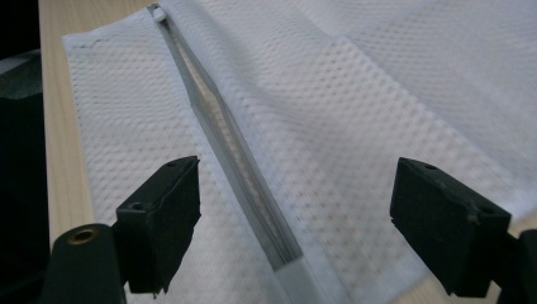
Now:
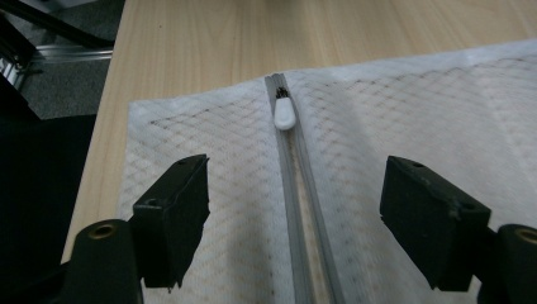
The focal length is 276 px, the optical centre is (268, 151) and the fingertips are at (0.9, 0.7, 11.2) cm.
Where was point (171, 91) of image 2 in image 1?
[87, 25]
